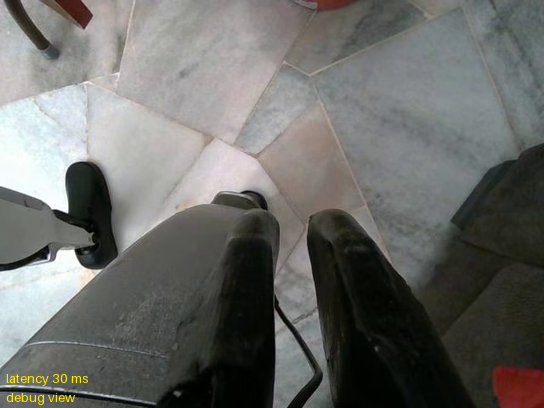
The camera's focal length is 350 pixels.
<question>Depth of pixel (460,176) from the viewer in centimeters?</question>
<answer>Looks like 63 centimeters.</answer>
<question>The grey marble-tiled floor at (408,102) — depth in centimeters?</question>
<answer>About 61 centimeters.</answer>
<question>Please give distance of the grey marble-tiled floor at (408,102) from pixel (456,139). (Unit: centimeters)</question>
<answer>That's roughly 11 centimeters.</answer>
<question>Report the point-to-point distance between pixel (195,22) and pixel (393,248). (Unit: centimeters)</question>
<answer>Straight line: 55 centimeters.</answer>
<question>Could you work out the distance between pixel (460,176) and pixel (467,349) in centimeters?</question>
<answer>approx 36 centimeters</answer>
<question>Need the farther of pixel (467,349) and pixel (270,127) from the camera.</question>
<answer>Pixel (270,127) sits farther back.</answer>
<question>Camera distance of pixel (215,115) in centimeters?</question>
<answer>It's roughly 61 centimeters from the lens.</answer>
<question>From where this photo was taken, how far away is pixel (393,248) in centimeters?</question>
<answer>64 centimeters.</answer>
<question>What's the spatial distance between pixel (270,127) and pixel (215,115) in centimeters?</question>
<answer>I get 10 centimeters.</answer>
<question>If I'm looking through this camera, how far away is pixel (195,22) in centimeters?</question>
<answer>Approximately 60 centimeters.</answer>
